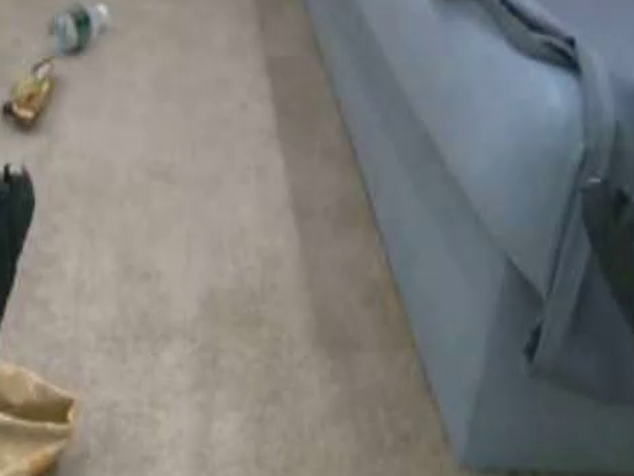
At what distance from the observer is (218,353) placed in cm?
70.5

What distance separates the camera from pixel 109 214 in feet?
2.80

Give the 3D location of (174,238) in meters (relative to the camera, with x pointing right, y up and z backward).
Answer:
(-0.187, 0.000, -0.837)

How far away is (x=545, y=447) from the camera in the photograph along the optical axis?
2.057 ft

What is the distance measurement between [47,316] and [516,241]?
493 mm

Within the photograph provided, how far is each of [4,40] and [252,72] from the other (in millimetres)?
495

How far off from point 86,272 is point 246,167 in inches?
12.35

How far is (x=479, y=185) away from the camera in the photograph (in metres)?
0.53

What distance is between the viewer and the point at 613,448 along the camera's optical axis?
0.63m

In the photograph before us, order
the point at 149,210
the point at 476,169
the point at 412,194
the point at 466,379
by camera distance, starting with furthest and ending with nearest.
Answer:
the point at 149,210 → the point at 412,194 → the point at 466,379 → the point at 476,169

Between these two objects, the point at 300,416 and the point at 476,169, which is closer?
the point at 476,169

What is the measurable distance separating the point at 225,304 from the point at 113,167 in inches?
11.79

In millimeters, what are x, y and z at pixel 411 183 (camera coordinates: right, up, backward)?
(105, 47, -750)

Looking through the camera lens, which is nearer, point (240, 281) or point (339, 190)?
point (240, 281)

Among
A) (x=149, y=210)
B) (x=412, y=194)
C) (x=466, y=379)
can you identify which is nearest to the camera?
(x=466, y=379)

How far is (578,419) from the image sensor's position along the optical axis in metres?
0.61

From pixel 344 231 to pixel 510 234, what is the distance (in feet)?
1.38

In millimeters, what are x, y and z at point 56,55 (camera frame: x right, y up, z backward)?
(-503, 265, -1199)

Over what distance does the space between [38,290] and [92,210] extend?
15.3 cm

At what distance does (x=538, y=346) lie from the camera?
0.49 meters

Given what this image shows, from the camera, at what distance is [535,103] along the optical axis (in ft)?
1.55

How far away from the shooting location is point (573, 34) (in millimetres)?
482
